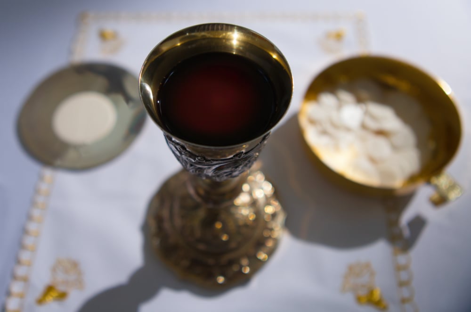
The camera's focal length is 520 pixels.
depth from camera for the ornate chalice base at 215,226
(Unit: centimeters)
=> 50.7
Before I do anything, I need to know how wide the ornate chalice base at 215,226 is. (Unit: centimeters)
=> 12.9
What's the end-to-end length of the stack of communion wafers at 368,133 (centimeters)?
=> 13.7
Could you tell me how far apart the stack of communion wafers at 368,133 and the ornate chalice base at 215,226 really are (centimeters)?
=> 18.1
